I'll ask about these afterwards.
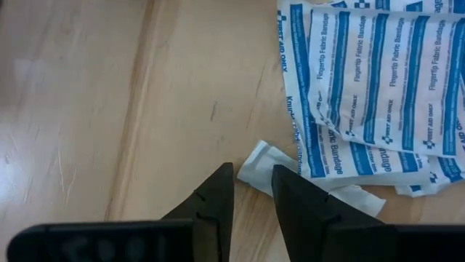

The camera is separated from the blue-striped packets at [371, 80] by 9 cm.
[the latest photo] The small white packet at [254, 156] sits 10 cm from the camera.
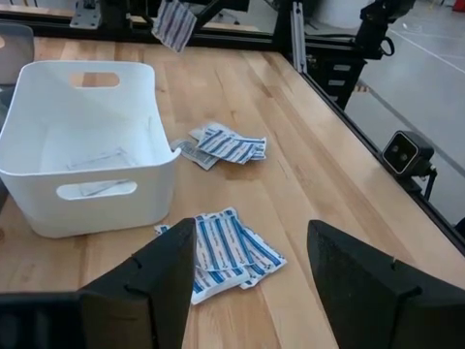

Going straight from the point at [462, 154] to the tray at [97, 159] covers 260 cm.
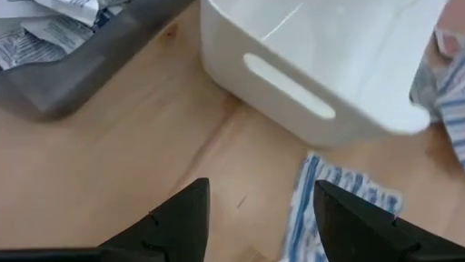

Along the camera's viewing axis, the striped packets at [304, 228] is 20 cm out.
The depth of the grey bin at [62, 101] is 17 cm.
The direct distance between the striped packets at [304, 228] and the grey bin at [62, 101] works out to 17 cm.
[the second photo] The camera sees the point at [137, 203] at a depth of 27 cm.
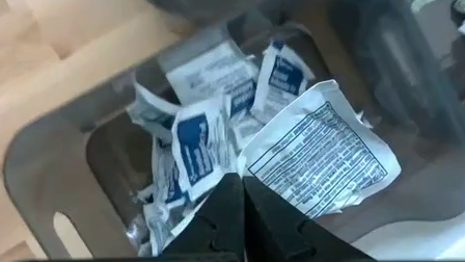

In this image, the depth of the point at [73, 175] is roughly 17 cm.
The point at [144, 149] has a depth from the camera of 22 cm.
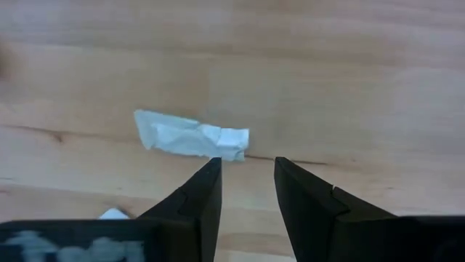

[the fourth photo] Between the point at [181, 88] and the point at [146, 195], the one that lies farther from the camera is the point at [146, 195].
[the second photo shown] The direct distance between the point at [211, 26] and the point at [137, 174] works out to 61 cm.
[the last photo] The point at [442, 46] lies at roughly 9 cm from the camera.
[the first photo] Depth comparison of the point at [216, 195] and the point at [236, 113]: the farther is the point at [236, 113].
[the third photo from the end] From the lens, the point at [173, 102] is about 20 cm away.
